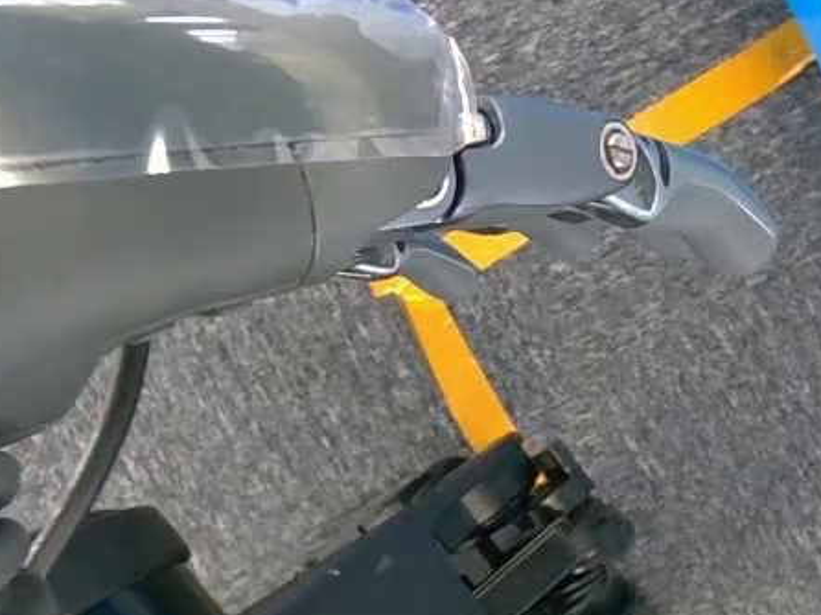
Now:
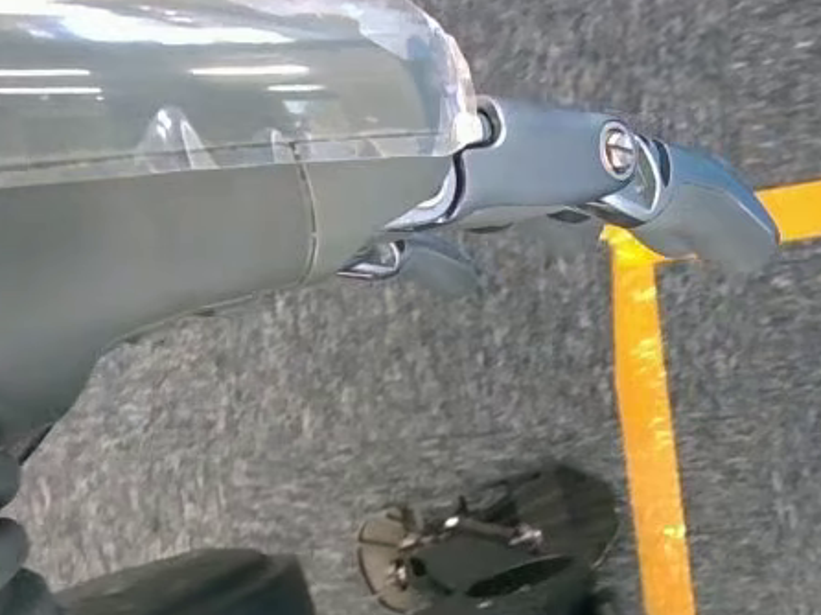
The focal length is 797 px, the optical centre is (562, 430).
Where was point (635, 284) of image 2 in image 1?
[432, 317]
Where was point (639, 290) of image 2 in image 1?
[438, 321]
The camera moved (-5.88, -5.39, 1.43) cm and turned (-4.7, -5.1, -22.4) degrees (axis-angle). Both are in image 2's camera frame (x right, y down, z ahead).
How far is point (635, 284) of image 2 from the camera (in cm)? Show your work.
In image 1: (432, 317)
Lens distortion: small
Without the rotation = (432, 317) rotated by (4.7, 5.1, 22.4) degrees = (566, 224)
Disparity in x = 566 - 635 = -69 px
Pixels from centre = 566 - 562 = 4 px
Depth = (focal length * move right - pixels from centre * move ahead) / disparity = (797 * (-5.88) - 4 * 1.43) / (-69) = (-4686.36 - 5.72) / (-69) = -4692.08 / (-69) = 68.0 cm
